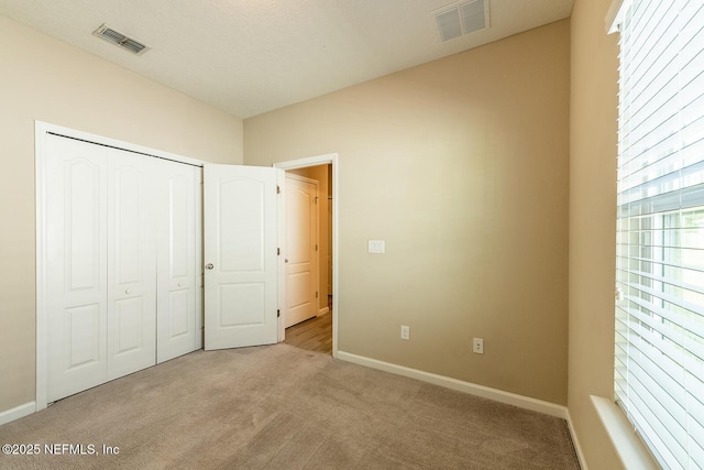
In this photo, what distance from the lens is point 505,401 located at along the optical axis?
7.13 ft

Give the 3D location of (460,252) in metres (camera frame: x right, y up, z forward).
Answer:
(0.92, -0.15, 2.36)

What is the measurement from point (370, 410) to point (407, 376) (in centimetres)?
61

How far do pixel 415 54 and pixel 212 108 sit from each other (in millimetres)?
2471

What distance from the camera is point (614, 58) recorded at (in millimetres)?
1158

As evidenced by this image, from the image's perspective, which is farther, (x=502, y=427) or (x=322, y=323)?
(x=322, y=323)

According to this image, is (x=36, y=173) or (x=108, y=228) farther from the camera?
(x=108, y=228)

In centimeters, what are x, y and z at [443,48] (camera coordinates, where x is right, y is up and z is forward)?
(77, 155, 232)

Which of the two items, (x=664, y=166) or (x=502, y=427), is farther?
(x=502, y=427)

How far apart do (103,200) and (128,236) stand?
368 mm

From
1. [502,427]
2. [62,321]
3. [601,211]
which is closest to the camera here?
[601,211]

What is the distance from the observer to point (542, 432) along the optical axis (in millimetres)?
1851

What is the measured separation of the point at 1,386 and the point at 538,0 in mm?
4525

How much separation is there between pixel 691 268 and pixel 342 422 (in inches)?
78.4

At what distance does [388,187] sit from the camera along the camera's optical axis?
8.86 ft

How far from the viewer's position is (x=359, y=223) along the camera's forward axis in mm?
2873

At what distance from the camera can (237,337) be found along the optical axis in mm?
3258

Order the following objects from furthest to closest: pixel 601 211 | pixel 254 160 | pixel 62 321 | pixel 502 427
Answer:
pixel 254 160 > pixel 62 321 > pixel 502 427 > pixel 601 211

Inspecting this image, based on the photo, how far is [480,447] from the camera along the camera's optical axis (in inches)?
68.0

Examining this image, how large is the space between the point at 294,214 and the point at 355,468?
308 centimetres

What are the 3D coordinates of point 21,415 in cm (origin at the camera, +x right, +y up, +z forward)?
(-241, -131, 203)

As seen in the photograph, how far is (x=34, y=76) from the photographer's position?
2109 millimetres

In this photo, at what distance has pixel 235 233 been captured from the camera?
3.27 meters
